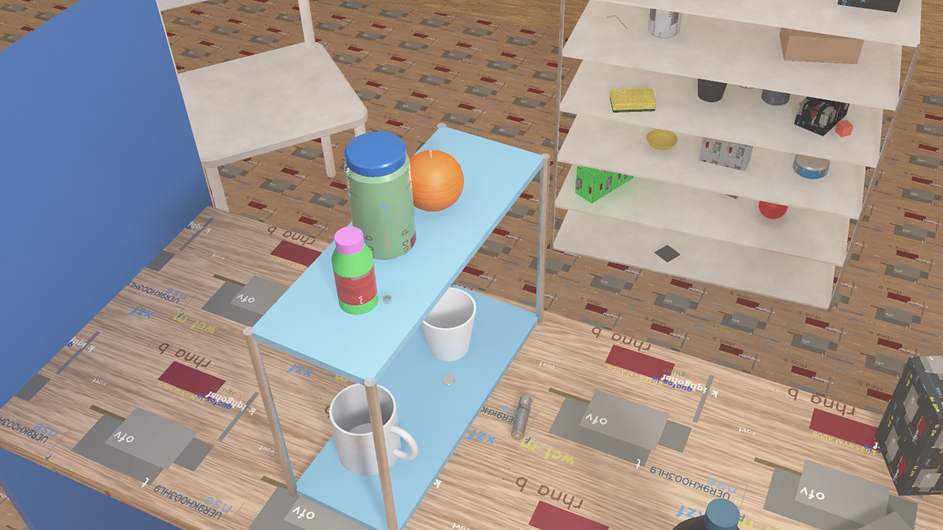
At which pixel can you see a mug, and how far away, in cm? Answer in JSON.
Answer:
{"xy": [358, 421], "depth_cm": 130.0}

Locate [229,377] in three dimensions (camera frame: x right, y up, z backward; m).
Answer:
(-0.357, -0.166, -1.395)

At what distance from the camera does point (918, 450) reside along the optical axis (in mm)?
1163

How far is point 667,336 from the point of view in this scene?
241.3cm

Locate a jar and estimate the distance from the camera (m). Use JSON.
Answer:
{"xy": [381, 193], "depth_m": 1.032}

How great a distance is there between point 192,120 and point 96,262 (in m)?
0.976

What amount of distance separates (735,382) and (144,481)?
834mm

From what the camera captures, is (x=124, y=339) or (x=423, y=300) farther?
(x=124, y=339)

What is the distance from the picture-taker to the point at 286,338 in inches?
40.24

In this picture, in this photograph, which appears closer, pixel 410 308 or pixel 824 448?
pixel 410 308

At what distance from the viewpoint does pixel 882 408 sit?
7.322 ft

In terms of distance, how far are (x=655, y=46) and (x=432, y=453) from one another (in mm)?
1334

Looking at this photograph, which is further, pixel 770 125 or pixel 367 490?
pixel 770 125

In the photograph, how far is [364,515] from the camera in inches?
47.58

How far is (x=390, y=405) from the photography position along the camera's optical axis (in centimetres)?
125.4

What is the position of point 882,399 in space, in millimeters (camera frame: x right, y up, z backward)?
(979, -320, -2252)

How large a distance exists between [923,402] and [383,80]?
2.469m

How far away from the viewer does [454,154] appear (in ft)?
4.107

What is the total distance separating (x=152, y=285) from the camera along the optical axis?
1.539m
